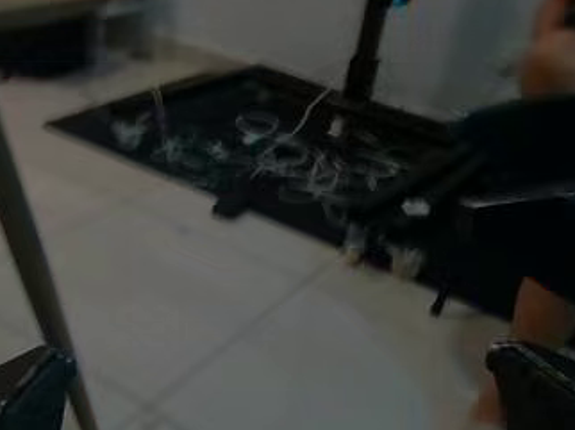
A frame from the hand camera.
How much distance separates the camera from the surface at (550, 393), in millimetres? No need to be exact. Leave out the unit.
94

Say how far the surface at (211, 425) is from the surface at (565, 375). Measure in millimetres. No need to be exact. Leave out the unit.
1117

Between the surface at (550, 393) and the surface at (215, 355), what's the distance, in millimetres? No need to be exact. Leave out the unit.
1237

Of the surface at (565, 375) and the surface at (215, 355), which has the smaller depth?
surface at (565, 375)

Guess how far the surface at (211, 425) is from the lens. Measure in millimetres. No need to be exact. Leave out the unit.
1151

